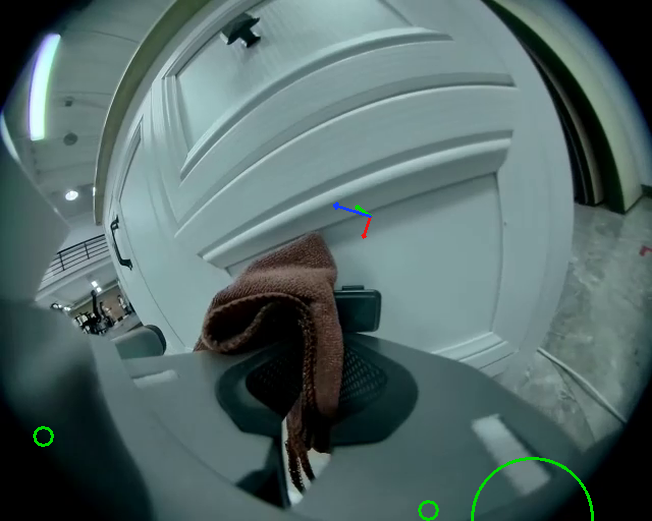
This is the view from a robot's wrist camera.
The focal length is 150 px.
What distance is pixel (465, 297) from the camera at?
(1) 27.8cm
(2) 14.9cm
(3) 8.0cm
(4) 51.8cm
3
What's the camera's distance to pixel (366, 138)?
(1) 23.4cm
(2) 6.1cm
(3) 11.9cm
2
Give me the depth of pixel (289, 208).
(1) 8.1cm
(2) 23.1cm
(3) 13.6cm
1
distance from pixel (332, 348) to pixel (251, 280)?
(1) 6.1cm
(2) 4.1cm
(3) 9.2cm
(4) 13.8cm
1
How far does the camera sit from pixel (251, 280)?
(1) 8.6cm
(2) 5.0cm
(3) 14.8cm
1
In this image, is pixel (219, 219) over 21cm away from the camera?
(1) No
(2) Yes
1
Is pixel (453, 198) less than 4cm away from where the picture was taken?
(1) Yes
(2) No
2
